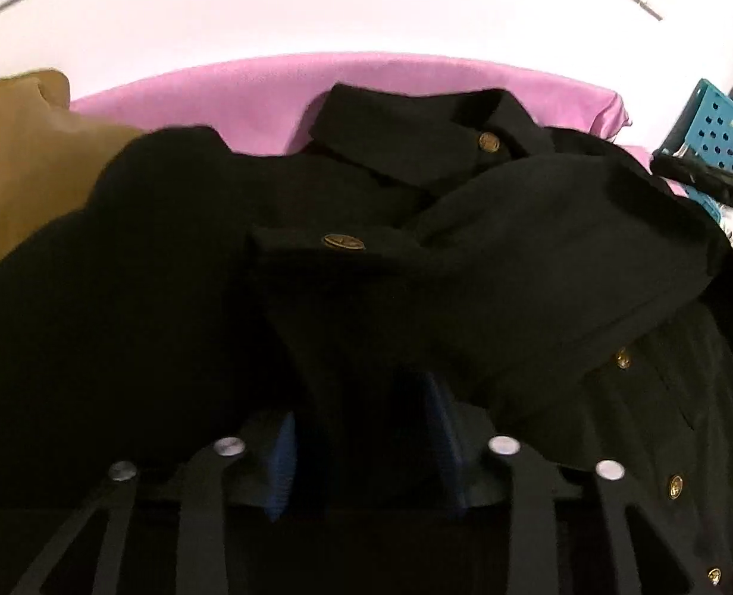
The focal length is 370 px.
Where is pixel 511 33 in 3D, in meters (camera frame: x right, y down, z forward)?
(0.147, -0.263, 0.275)

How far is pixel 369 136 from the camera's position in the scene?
0.731ft

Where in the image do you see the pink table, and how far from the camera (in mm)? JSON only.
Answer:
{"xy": [256, 85], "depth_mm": 229}

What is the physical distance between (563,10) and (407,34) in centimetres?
19.3

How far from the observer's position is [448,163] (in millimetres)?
207

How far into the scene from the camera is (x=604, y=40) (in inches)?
11.81

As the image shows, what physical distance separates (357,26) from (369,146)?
0.119 m

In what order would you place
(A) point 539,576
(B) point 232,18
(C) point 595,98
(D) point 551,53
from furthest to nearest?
(C) point 595,98 > (D) point 551,53 > (B) point 232,18 > (A) point 539,576

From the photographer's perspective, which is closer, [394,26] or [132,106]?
[132,106]

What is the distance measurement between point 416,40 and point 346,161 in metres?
0.150

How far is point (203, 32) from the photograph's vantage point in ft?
0.625

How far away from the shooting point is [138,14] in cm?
15.4

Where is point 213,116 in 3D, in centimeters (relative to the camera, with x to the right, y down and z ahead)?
(-11.3, -13.3, 23.0)

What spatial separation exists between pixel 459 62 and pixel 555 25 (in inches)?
5.55

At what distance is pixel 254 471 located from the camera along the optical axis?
0.072 m

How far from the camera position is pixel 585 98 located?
366 mm

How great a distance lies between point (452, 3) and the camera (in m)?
0.234
